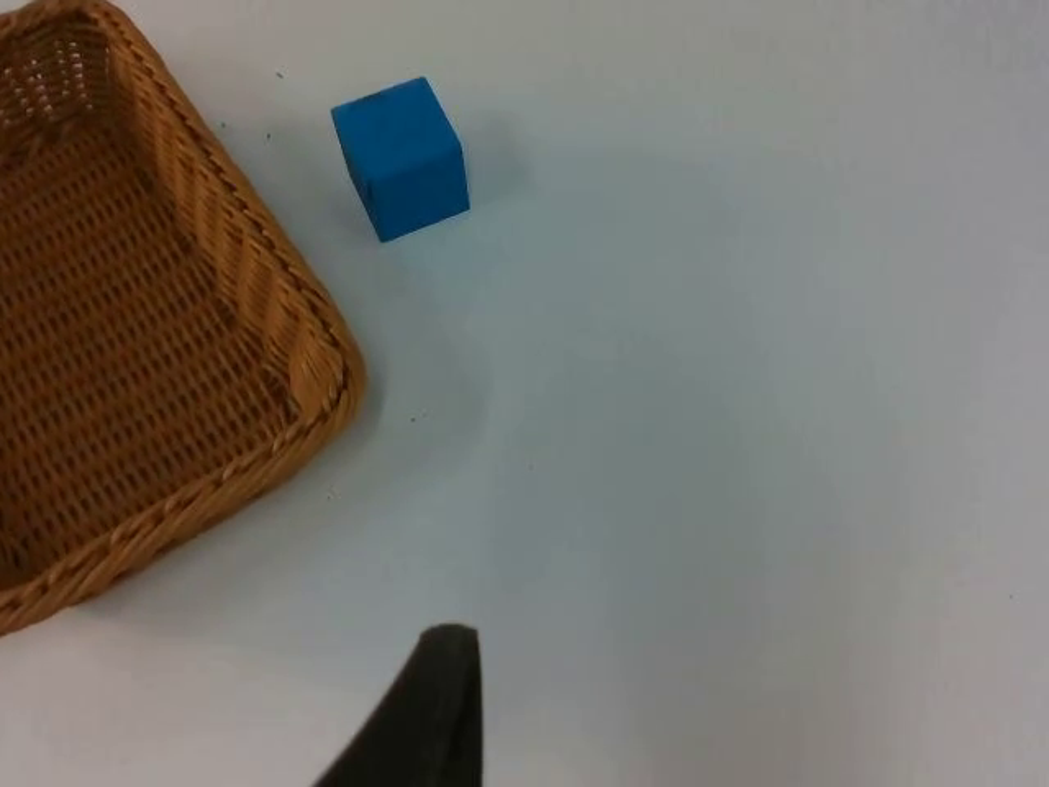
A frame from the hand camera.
- the blue cube width estimate: 5.5 cm
- the blue cube distance to camera: 47.5 cm
- depth reading for the basket: 47.6 cm
